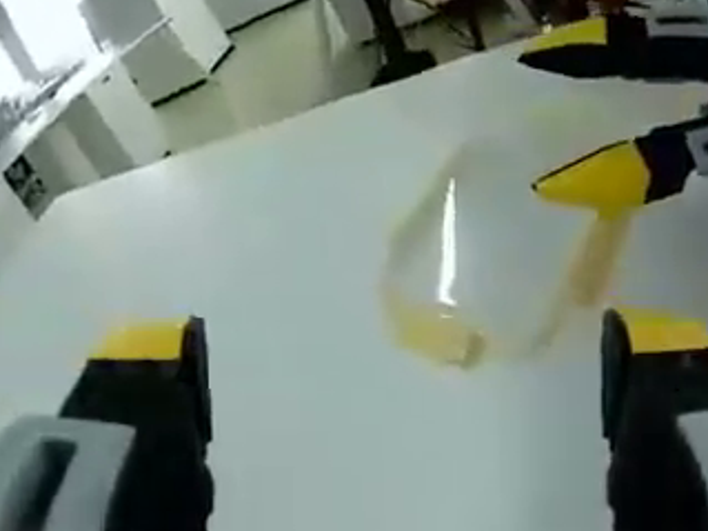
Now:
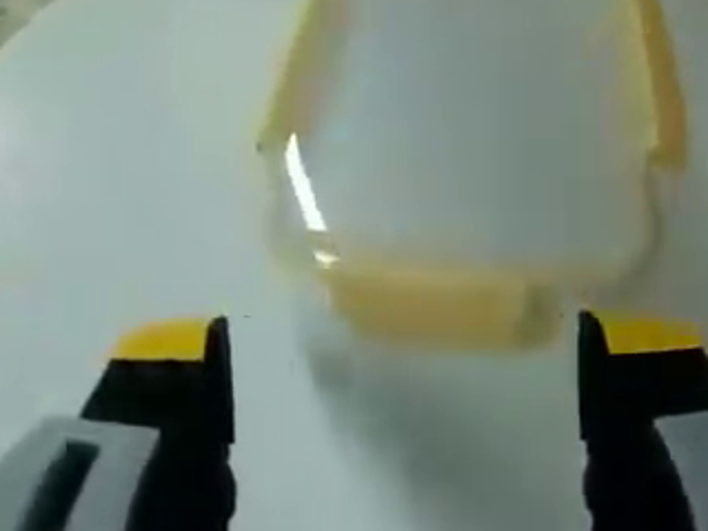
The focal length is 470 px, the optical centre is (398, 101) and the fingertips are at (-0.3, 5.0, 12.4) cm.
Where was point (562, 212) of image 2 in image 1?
[512, 303]
